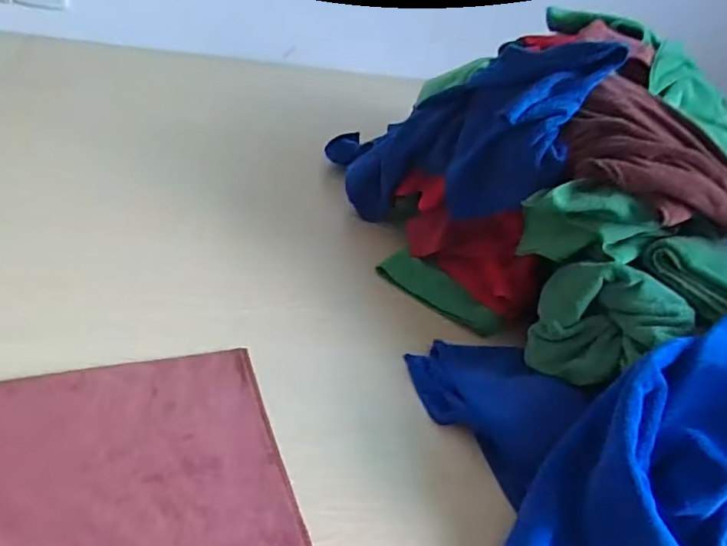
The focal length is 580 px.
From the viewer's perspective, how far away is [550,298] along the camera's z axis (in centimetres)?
59.6

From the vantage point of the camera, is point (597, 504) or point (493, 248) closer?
point (597, 504)

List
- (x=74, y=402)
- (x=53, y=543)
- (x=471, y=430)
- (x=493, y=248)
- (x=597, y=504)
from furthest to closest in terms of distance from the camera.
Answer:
(x=493, y=248)
(x=471, y=430)
(x=74, y=402)
(x=597, y=504)
(x=53, y=543)

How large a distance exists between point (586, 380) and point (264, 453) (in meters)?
0.307

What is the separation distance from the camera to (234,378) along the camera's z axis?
21.72 inches

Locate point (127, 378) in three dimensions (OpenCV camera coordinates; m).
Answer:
(-0.212, 0.095, 0.526)

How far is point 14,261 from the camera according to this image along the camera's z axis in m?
0.722

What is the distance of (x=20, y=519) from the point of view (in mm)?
412

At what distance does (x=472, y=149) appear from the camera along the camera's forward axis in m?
0.674

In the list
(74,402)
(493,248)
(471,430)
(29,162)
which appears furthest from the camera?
(29,162)

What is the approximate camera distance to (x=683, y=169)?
597mm

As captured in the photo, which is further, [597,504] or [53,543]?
[597,504]

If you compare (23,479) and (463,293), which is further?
(463,293)

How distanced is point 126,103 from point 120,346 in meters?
0.597

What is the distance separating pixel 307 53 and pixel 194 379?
1.076m

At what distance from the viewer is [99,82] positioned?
3.804 ft

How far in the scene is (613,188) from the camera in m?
0.589

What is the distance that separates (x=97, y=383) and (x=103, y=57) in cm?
96.7

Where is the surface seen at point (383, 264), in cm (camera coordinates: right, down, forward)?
(2.6, -1.0, 74.6)

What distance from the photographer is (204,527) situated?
0.432 meters

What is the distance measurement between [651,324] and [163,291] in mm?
575

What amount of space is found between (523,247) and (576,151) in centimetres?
12.4

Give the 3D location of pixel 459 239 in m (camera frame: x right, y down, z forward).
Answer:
(0.119, -0.041, 0.724)
